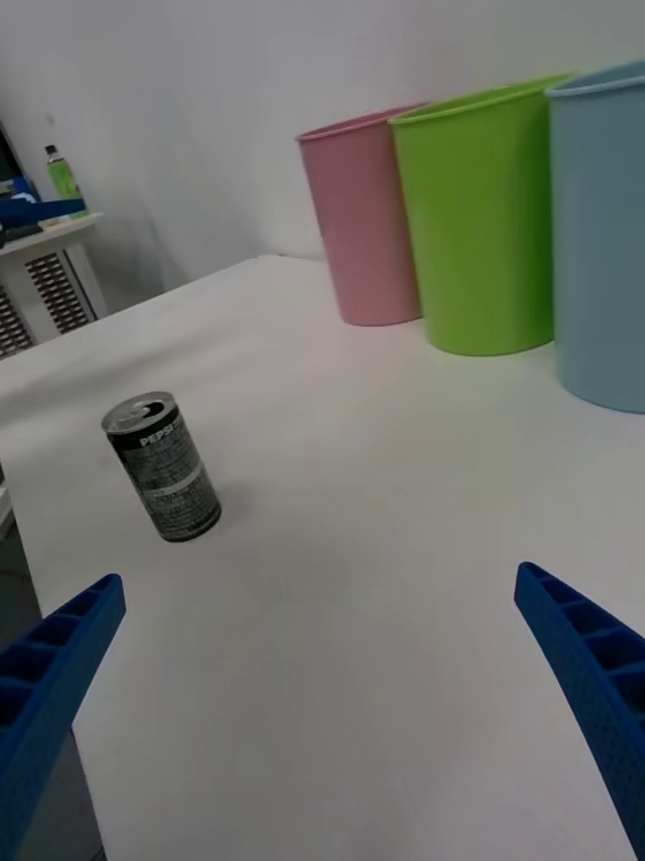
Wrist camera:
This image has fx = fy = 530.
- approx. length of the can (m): 0.112
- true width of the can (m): 0.049
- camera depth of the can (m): 0.357
